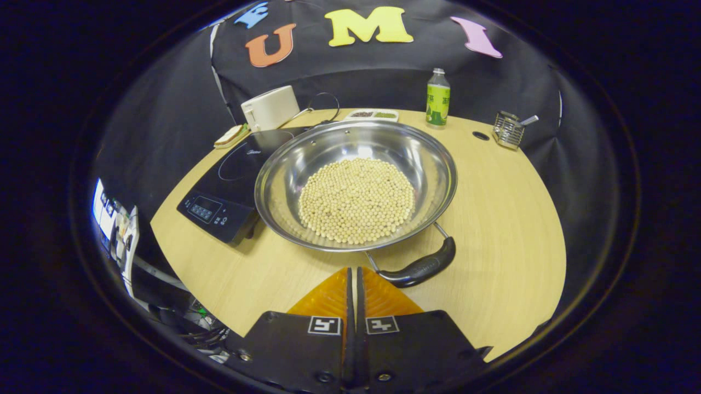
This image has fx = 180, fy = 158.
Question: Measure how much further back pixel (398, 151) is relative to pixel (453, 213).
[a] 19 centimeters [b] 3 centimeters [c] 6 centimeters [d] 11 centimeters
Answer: c

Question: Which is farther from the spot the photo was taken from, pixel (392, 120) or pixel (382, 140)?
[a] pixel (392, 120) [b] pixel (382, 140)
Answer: a

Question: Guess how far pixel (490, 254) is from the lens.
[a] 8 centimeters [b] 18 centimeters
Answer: b

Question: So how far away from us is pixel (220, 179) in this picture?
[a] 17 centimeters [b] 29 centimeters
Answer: b

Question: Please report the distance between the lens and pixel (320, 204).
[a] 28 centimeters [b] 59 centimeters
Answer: a

